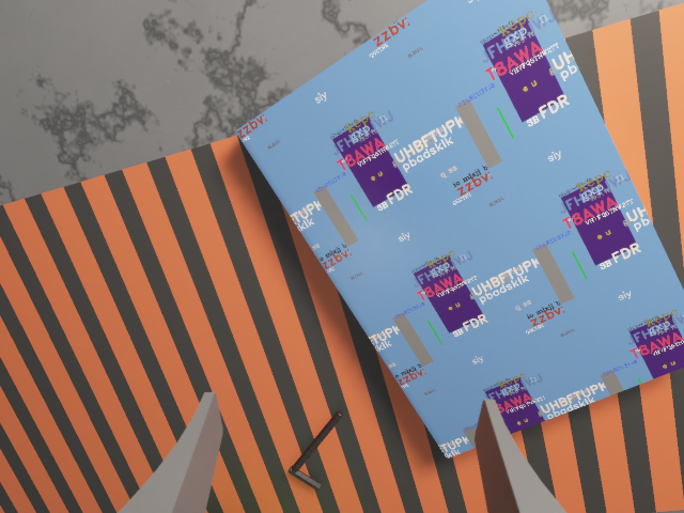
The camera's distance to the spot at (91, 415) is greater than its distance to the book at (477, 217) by 9.8 centimetres.
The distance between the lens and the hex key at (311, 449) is 31.4 centimetres.
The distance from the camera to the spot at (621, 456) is 29.0 centimetres.
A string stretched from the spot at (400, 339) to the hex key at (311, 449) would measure 10.3 centimetres.
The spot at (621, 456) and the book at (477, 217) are 17.1 centimetres apart.
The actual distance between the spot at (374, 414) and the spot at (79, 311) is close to 18.9 centimetres.
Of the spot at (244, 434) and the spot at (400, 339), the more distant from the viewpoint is the spot at (244, 434).
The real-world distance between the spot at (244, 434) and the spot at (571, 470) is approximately 19.8 centimetres.
